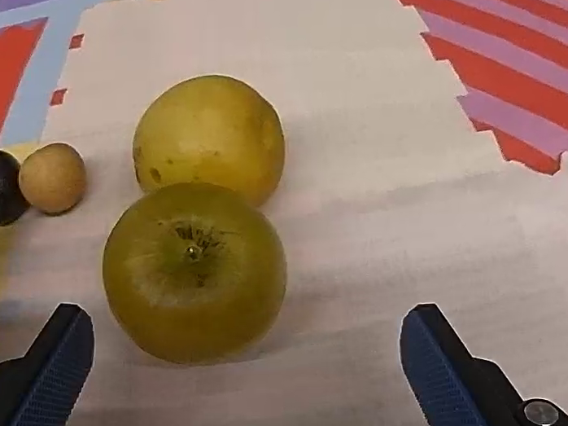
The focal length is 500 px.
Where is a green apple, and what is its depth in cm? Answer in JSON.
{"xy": [195, 270], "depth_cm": 11.6}
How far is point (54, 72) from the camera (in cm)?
25.4
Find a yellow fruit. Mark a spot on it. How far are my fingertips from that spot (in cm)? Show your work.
Where the fingertips would meet: at (251, 311), depth ≈ 12.9 cm
Yellow fruit: at (209, 138), depth ≈ 14.6 cm
Forward = object depth − fingertip depth = 14.6 − 12.9 = 1.7 cm
Right of the fingertips ≈ -1.2 cm
Down from the fingertips ≈ -4.7 cm
Straight-line distance = √(forward² + right² + down²) = √(1.7² + (-1.2)² + (-4.7)²) = 5.1 cm
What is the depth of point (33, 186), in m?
0.17
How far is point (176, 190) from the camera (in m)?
0.13
